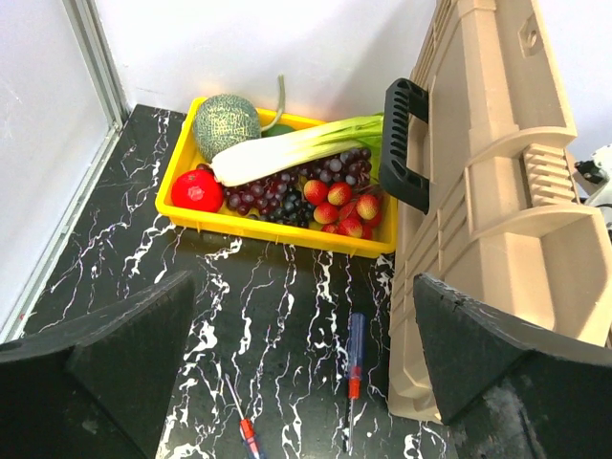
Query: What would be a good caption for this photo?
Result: A robot gripper hovers over a dark marbled surface with a tray of produce, two screwdrivers and a tan case.
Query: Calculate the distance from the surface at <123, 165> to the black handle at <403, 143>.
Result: 505 millimetres.
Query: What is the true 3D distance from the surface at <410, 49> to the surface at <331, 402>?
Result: 524 millimetres.
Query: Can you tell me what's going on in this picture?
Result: Two dark gripper fingers reach over a black marbled surface where a yellow tray of fruit and vegetables sits near a tan case with a black handle, with two screwdrivers lying in front.
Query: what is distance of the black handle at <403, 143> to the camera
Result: 330 millimetres.
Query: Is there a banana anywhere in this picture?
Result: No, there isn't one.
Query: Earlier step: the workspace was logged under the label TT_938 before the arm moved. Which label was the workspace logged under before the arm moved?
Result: The workspace was logged under the label TT_938.
